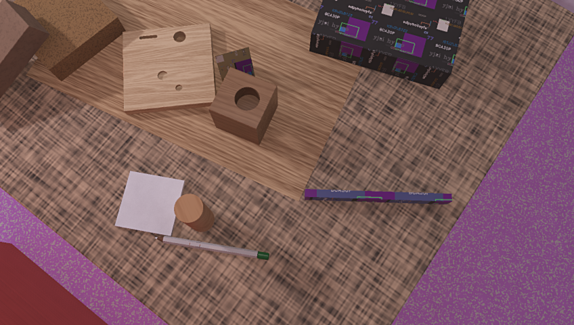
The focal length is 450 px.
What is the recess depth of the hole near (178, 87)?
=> Around 0.4 centimeters.
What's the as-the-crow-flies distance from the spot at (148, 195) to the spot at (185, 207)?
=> Around 10.1 centimeters.
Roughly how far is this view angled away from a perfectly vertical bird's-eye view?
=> Around 16°.
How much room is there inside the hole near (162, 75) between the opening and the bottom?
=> Around 0.4 centimeters.
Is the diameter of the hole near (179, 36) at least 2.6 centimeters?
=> No.
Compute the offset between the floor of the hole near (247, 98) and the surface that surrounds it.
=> Around 2.3 centimeters.
